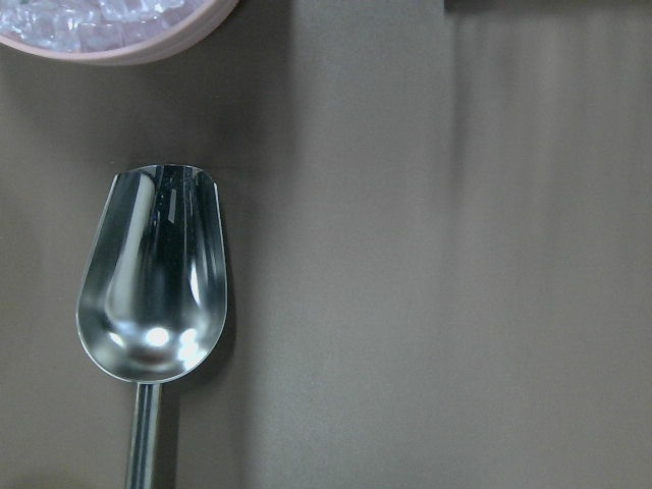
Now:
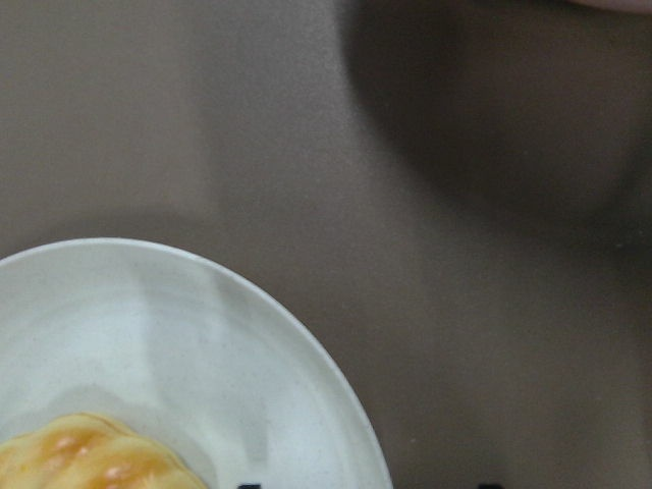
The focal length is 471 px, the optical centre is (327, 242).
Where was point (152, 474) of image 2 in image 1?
out of view
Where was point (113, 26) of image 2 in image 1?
out of view
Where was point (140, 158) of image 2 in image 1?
out of view
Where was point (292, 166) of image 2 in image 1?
out of view
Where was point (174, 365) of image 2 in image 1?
out of view
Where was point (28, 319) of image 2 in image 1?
out of view
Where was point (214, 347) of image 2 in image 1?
out of view
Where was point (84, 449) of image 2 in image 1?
out of view
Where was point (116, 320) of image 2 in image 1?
out of view
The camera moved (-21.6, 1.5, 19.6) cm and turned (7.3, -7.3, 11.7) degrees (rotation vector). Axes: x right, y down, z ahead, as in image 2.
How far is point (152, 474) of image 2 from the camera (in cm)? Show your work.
Same point in image 1: out of view, so can't triangulate
Estimated depth ≈ 14.9 cm
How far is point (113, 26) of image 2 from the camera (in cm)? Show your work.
Same point in image 1: out of view, so can't triangulate
Estimated depth ≈ 18.7 cm
